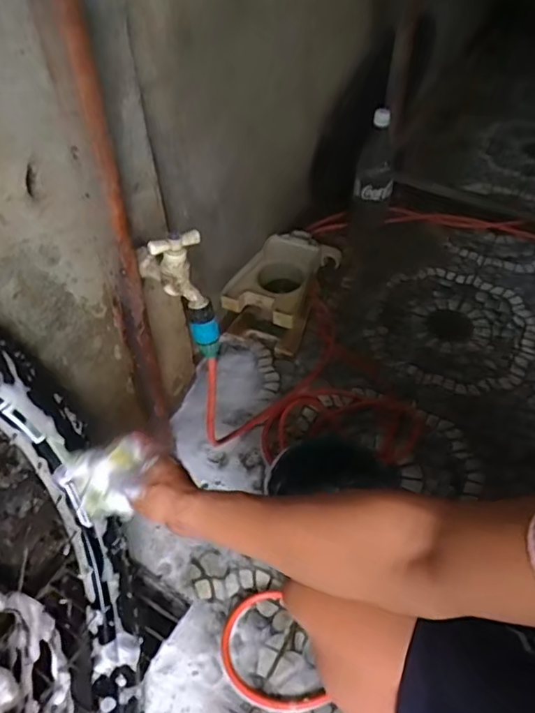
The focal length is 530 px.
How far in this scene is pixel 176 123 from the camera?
31.34 inches

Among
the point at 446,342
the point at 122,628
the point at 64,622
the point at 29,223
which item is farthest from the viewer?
the point at 446,342

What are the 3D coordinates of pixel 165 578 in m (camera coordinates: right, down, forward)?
(-0.156, 0.337, 0.810)

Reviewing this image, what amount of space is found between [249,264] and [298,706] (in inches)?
30.96

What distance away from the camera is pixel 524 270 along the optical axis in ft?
4.070

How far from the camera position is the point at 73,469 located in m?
0.631

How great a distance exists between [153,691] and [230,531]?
37.5cm

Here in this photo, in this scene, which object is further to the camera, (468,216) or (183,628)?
(468,216)

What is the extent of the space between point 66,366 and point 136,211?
0.221 m

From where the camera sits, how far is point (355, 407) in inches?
38.75

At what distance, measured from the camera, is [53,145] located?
21.30 inches

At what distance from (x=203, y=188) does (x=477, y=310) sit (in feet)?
2.133

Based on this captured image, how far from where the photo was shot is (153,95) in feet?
2.388

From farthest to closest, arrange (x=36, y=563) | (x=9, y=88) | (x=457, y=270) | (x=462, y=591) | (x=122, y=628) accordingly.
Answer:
(x=457, y=270) → (x=36, y=563) → (x=122, y=628) → (x=9, y=88) → (x=462, y=591)

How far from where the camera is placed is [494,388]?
1016mm

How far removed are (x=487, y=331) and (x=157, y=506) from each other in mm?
837

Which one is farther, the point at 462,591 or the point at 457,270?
the point at 457,270

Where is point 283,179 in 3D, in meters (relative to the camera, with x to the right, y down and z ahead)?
(0.037, -0.419, 1.261)

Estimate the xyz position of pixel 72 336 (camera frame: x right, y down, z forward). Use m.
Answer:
(-0.246, -0.025, 0.673)

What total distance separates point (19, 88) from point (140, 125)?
17.3 cm

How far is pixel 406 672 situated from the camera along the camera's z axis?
1.497 feet

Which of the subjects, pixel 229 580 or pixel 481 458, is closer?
pixel 229 580

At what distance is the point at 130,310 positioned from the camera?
65.2cm
